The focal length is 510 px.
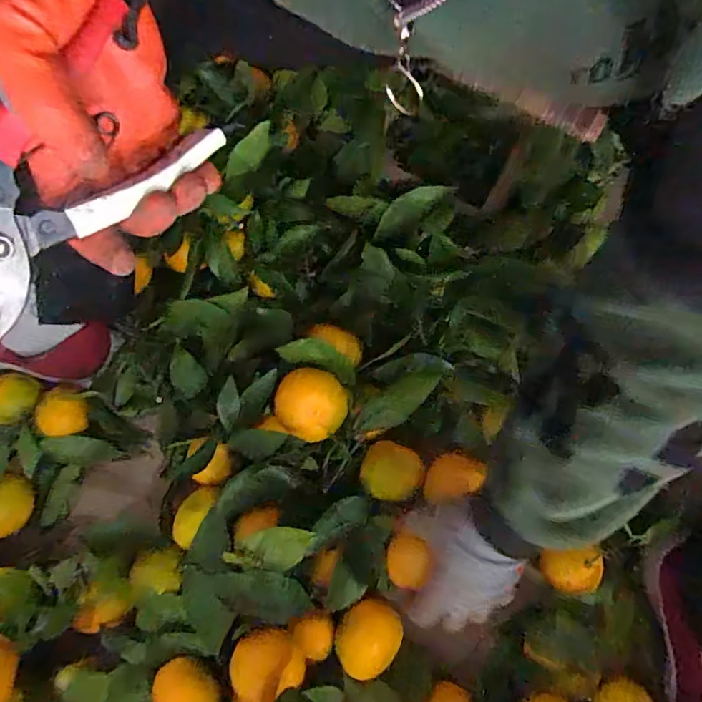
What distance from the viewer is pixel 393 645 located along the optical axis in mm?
454

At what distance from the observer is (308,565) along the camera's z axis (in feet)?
1.51

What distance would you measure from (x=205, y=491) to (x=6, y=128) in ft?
1.18

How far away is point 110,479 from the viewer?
560 millimetres

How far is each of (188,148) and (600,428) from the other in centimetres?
27.2

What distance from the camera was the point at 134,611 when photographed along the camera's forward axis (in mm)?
468

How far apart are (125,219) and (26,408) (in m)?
0.38

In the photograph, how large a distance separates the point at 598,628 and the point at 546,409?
0.31m

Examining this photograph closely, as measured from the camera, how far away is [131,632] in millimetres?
468

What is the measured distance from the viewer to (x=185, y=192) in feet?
0.89

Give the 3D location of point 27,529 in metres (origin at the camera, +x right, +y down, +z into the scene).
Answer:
(-0.327, 0.182, 0.522)

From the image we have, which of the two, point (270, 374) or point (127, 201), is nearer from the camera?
point (127, 201)

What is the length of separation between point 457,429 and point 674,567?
23.6cm

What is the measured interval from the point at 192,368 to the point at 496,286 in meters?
0.34

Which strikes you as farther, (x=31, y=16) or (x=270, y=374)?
(x=270, y=374)

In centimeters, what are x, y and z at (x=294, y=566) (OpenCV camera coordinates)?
(-5.0, 19.3, 45.1)

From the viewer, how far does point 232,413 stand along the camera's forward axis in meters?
0.50

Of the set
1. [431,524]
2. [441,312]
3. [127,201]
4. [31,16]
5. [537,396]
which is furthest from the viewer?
[441,312]

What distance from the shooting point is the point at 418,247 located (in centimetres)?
56.7

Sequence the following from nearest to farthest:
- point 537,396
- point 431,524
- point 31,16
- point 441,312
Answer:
1. point 31,16
2. point 537,396
3. point 431,524
4. point 441,312

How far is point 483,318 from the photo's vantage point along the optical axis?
55.1 cm

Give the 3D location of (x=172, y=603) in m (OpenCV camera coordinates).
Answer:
(-0.162, 0.231, 0.463)
